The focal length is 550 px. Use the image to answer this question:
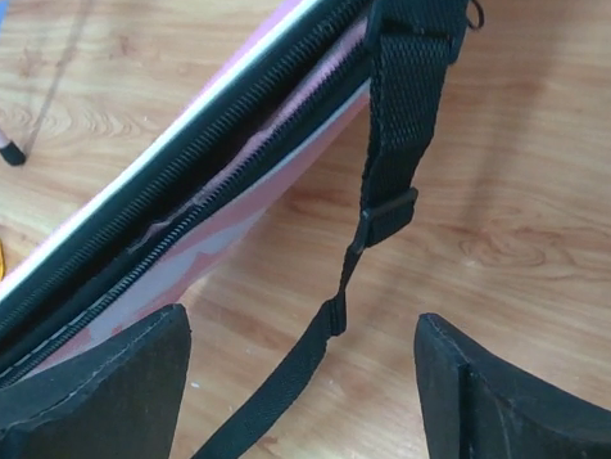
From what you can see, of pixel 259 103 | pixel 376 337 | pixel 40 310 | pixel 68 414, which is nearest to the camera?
pixel 68 414

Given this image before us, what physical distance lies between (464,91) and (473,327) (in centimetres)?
13.7

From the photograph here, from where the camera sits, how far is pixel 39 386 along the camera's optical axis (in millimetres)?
91

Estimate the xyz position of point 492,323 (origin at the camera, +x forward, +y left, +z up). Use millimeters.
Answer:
(284, -98, -49)

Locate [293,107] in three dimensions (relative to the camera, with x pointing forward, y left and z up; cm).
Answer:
(15.7, 0.3, 3.4)

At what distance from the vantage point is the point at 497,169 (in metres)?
0.302

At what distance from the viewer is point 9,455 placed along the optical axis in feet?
0.212

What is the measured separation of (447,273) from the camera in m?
0.304

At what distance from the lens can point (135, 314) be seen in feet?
0.662

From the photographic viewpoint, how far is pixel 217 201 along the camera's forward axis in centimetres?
16.9

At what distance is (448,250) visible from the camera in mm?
307

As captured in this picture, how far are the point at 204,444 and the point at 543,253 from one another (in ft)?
0.828

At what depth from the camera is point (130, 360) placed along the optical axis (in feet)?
0.344

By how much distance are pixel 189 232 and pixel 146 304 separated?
45 mm

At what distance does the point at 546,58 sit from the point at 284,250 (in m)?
0.196

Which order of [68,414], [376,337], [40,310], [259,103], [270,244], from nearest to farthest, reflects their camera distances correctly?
[68,414], [259,103], [40,310], [376,337], [270,244]

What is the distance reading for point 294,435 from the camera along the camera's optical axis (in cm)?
33.6

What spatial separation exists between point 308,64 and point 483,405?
0.103 meters

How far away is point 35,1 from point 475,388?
0.749m

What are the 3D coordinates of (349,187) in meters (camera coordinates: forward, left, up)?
(0.355, -0.029, 0.027)

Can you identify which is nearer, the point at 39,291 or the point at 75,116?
the point at 39,291

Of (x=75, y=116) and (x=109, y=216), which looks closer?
(x=109, y=216)

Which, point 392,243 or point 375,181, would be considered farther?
point 392,243
